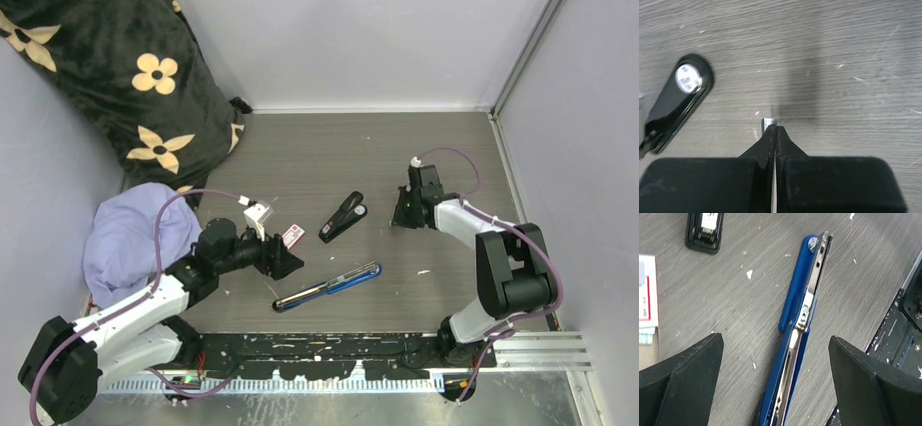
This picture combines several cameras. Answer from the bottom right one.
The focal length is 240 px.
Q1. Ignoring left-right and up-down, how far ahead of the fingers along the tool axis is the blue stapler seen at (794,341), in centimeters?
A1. Estimated 6.2 cm.

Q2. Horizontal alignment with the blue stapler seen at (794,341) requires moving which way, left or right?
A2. right

